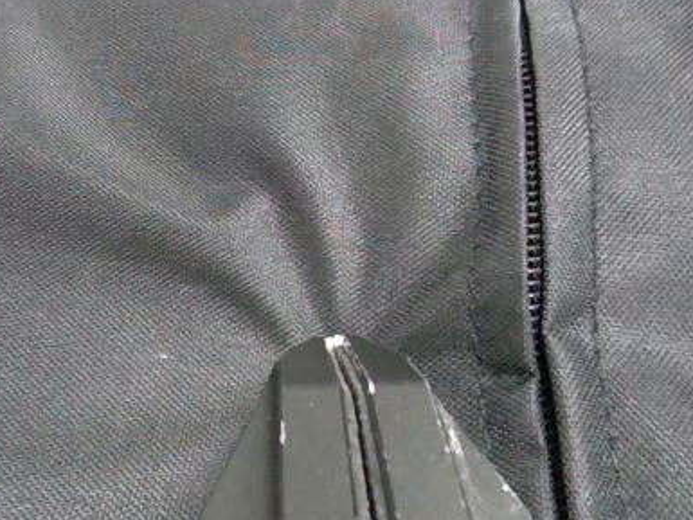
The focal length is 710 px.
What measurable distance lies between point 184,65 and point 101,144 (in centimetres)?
2.3

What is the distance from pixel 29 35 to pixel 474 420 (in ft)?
0.339

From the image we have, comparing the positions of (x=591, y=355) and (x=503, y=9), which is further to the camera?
(x=503, y=9)

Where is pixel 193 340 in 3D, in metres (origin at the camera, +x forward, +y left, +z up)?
(0.100, 0.022, -0.012)

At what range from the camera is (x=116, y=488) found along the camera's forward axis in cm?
8.4

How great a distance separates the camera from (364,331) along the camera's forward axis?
10.1 centimetres

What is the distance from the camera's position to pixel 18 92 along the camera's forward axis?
0.116 metres

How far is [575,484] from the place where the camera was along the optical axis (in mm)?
85

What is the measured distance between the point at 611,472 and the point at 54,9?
12.2cm

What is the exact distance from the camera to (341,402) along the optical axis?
0.242 feet

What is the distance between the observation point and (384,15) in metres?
0.136

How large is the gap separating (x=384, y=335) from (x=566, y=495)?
0.102 feet

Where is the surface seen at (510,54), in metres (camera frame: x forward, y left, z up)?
(0.125, -0.027, 0.035)

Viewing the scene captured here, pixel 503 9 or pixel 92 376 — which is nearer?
pixel 92 376

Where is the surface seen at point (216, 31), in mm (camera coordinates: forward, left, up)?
(133, 24, 43)

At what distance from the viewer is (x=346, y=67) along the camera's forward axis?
0.129 m

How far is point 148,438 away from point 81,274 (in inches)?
1.13

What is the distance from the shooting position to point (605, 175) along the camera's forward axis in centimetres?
11.3

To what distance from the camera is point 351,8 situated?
13.8cm
